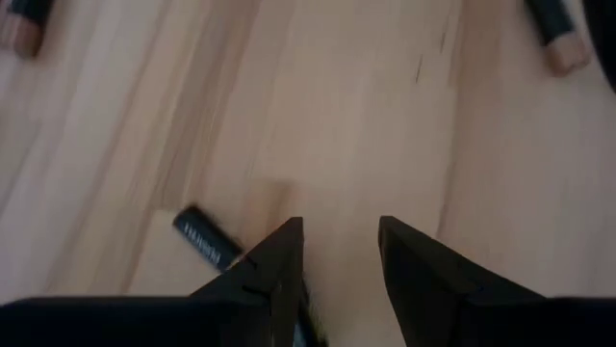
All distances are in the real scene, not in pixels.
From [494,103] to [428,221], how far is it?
70 mm

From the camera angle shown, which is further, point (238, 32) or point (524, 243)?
point (238, 32)

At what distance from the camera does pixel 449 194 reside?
14.8cm

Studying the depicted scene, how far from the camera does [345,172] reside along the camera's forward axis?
15.1 centimetres

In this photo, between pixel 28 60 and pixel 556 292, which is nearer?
pixel 556 292

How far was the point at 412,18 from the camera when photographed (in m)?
0.17

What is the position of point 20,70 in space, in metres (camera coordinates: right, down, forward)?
(-0.152, -0.055, 0.162)

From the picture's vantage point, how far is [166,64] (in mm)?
162

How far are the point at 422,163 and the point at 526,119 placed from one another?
5.9cm

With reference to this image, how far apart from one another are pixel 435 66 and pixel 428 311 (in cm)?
13.3

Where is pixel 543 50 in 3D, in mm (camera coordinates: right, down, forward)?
(123, -66, 162)

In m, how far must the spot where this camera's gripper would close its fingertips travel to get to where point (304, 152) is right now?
0.05

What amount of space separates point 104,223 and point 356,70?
144mm

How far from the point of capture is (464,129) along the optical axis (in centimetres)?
15.5

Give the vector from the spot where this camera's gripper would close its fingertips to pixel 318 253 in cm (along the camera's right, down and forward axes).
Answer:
(-0.6, 1.7, 3.4)

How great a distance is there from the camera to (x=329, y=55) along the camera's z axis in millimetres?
163

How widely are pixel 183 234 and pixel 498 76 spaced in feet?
0.57

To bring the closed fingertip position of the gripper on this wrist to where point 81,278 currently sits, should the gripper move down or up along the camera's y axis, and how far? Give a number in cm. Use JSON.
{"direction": "down", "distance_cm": 2.8}

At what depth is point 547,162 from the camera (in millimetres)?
151

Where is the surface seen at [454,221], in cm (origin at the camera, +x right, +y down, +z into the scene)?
(6.8, 2.1, 14.6)

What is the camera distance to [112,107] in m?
0.16

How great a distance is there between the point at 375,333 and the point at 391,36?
147 mm

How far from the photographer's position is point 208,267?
14.2 cm

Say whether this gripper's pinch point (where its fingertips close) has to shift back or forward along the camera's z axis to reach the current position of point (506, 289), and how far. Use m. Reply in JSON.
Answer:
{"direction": "back", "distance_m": 0.051}
